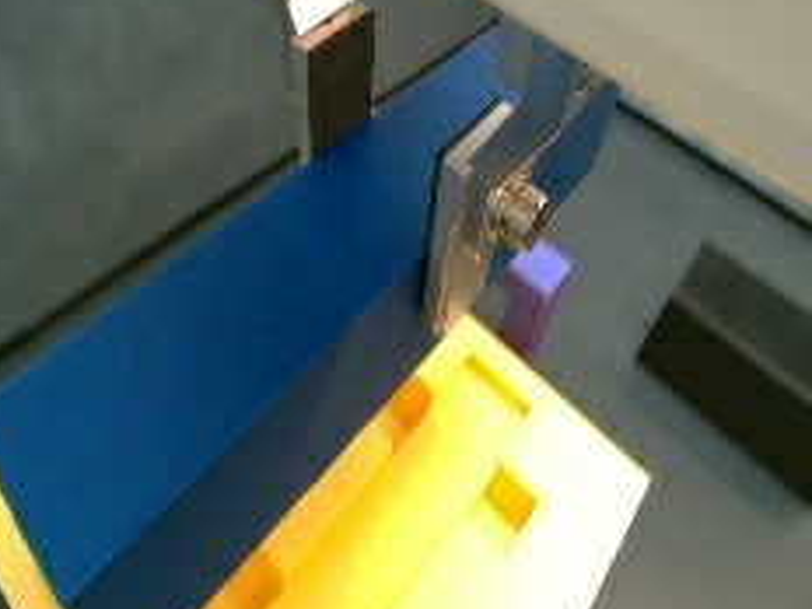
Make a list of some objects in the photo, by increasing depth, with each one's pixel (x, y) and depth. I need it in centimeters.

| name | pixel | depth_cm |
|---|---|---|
| purple plastic block | [533, 281] | 30.5 |
| black rectangular block | [726, 341] | 32.8 |

